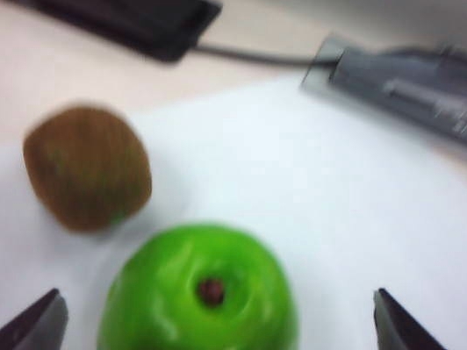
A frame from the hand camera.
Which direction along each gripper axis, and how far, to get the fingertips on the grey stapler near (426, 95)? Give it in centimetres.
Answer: 14.1 centimetres to the right; 5.7 centimetres down; 23.3 centimetres forward
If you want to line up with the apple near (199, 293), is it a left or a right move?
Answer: left
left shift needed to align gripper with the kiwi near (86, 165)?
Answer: yes
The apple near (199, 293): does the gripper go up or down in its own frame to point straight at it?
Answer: down
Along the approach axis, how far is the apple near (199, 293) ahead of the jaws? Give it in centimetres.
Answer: approx. 2.5 centimetres
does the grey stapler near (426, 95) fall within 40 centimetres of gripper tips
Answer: yes
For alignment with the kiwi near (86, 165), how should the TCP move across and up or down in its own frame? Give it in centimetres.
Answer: 7.2 centimetres to the left; 2.7 centimetres down
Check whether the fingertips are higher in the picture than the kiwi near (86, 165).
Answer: no
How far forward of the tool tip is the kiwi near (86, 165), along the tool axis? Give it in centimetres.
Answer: approx. 8.9 centimetres
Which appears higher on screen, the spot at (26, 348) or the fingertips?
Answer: the fingertips
